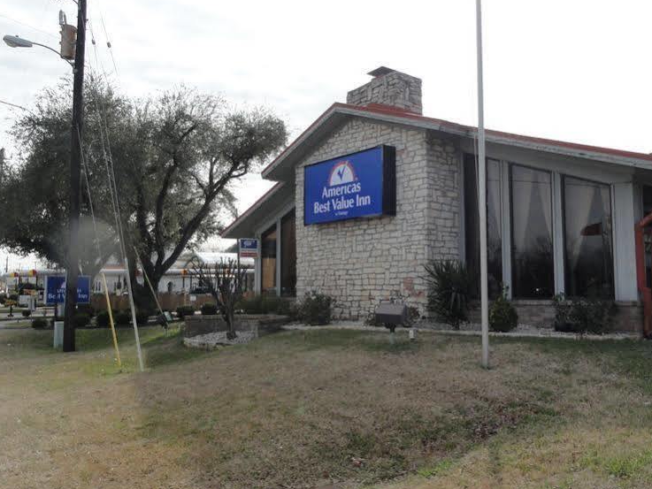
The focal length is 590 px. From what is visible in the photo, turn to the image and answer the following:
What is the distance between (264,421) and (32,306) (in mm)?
35101

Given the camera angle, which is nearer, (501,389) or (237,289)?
(501,389)

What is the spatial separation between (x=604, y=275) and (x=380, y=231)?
5.03 metres

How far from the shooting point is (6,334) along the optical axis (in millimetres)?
20051

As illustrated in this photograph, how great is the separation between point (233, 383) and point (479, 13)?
6.16 metres

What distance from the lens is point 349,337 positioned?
11.1 metres

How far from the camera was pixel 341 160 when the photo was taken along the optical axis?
14.6 m

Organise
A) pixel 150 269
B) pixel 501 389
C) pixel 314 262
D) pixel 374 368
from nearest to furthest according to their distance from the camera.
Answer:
pixel 501 389 < pixel 374 368 < pixel 314 262 < pixel 150 269

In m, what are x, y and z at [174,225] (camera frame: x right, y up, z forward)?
(-6.66, 0.87, 26.60)

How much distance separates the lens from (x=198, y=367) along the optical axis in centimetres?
1036

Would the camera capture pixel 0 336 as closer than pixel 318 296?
No

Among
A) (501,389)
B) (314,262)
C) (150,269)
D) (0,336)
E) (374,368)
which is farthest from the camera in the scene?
(150,269)

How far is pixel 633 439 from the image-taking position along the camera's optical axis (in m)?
4.89

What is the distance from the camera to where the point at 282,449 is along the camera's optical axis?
19.1 feet

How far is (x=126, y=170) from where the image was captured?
68.3ft

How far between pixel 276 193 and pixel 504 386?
1207 cm

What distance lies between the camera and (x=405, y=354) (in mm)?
8901

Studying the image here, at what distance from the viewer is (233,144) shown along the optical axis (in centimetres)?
2436

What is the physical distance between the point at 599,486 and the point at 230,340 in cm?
995

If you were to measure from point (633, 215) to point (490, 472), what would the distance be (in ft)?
22.8

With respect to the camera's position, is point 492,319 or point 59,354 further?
point 59,354

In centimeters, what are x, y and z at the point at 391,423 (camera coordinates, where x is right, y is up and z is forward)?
(68, -183, 609)

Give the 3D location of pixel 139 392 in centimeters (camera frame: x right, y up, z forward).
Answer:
(-274, -218, 897)
